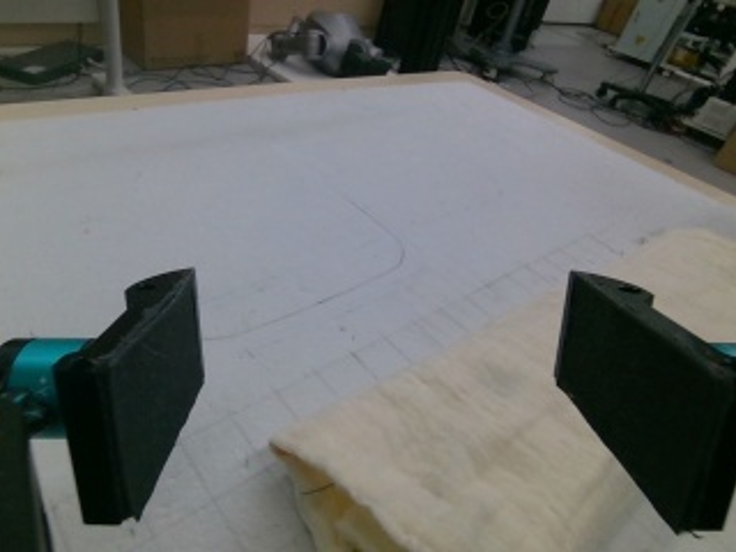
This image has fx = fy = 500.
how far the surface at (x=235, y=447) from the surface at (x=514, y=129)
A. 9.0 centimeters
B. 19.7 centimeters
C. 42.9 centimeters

C. 42.9 centimeters

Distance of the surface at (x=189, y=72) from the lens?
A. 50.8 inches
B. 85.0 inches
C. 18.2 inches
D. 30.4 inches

B. 85.0 inches

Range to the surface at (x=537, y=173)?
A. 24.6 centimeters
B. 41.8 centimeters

B. 41.8 centimeters

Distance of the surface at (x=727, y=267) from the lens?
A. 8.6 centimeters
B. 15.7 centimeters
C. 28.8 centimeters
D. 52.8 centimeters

C. 28.8 centimeters

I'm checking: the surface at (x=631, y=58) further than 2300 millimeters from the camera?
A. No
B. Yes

B. Yes

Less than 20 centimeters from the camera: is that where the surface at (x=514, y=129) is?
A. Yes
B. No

B. No

